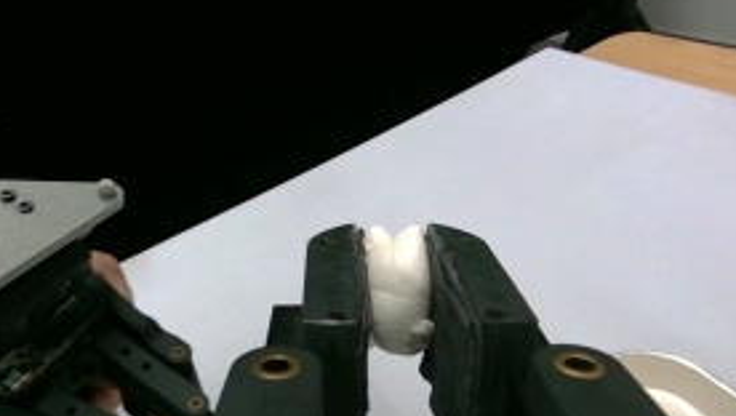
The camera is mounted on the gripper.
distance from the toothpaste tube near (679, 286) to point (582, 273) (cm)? toothpaste tube not visible
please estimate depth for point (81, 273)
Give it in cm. 20.7 cm
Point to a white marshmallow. (396, 289)
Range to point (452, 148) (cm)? 49.3 cm
